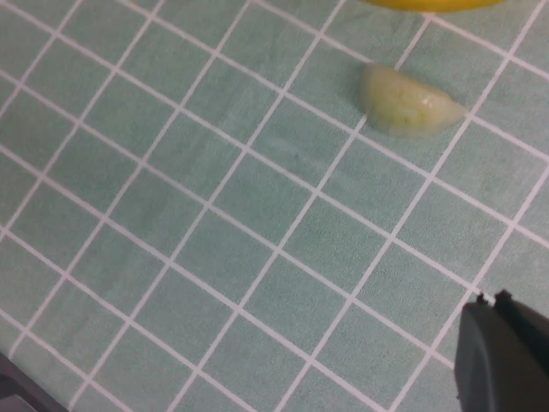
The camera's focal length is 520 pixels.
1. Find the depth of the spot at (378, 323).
271 millimeters.
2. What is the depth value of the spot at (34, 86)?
327 millimeters.
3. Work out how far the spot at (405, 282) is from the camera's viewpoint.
272 millimeters.
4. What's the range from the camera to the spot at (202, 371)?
283 millimeters.
